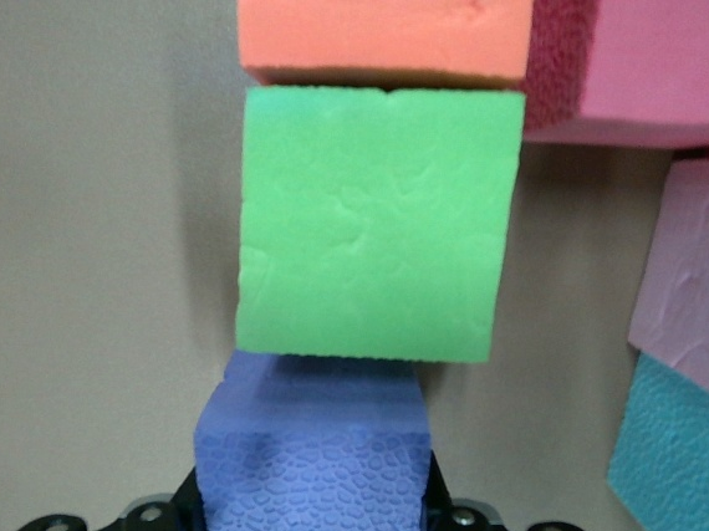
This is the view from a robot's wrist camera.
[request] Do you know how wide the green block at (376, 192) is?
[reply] 2.3in.
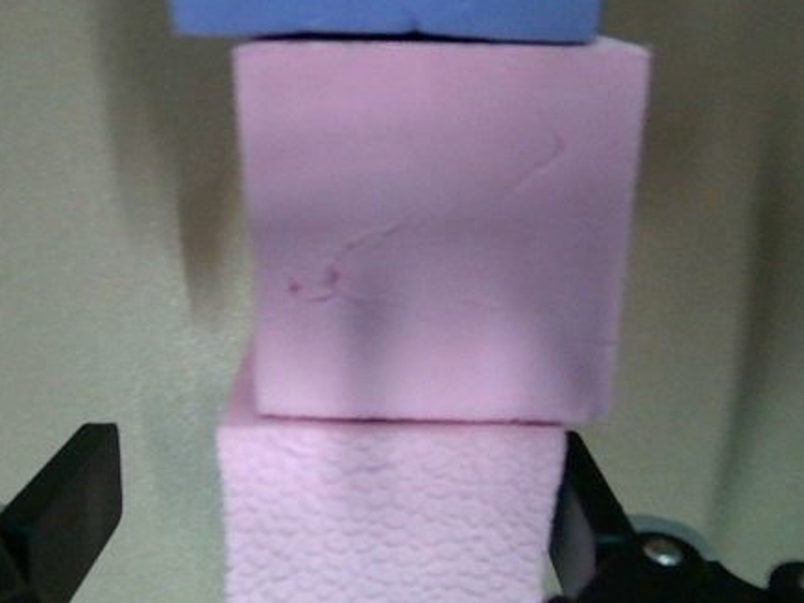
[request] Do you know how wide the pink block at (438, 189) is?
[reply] 2.3in.
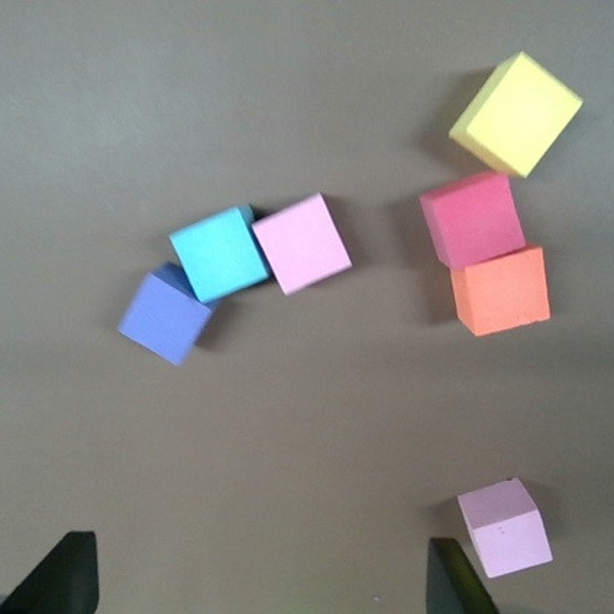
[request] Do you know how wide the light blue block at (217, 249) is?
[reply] 2.5in.
